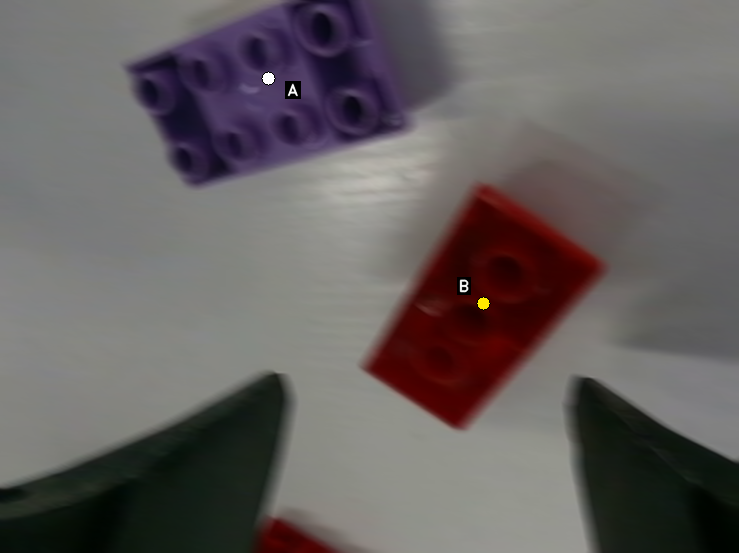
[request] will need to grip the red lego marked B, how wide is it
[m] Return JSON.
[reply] {"result_m": 0.032}
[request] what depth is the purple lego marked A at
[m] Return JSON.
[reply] {"result_m": 0.131}
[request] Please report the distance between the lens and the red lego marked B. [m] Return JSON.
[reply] {"result_m": 0.142}
